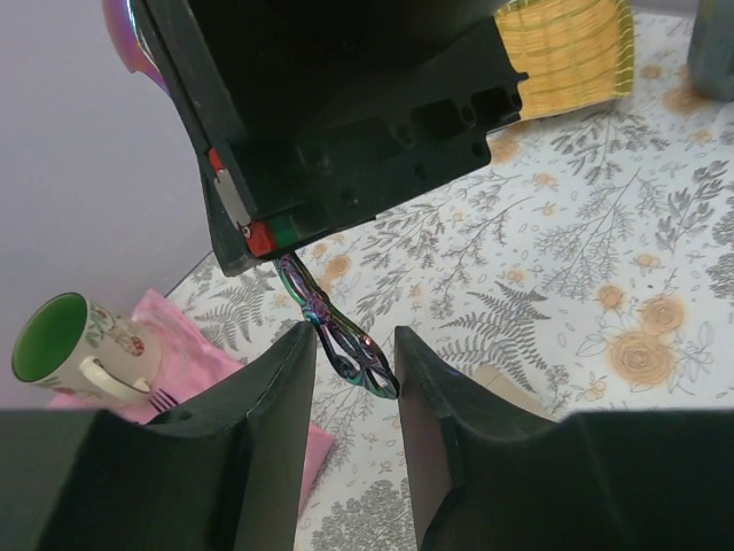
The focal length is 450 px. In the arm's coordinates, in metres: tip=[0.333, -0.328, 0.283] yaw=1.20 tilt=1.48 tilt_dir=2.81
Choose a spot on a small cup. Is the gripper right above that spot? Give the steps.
Small cup: pixel (77, 349)
Where the gripper would land: (353, 334)
Offset right in the picture ≈ -0.358 m
Offset up in the picture ≈ 0.120 m (as if seen from straight overhead; perspective puts the point's pixel below the landing spot)
Picture right, in the arm's axes = (cos(yaw), sin(yaw)) = (cos(1.20), sin(1.20)) = (0.362, 0.932)
Picture up, in the arm's axes = (-sin(yaw), cos(yaw)) = (-0.932, 0.362)
Move = offset right × picture right + offset up × picture up = -0.358 × (0.362, 0.932) + 0.120 × (-0.932, 0.362) = (-0.241, -0.290) m
Target = tip + move = (0.333, -0.328) + (-0.241, -0.290) = (0.092, -0.618) m
Distance to move = √((-0.241)² + (-0.290)²) = 0.377 m
Lined up (within 0.02 m)? 0.377 ≥ 0.02, so no
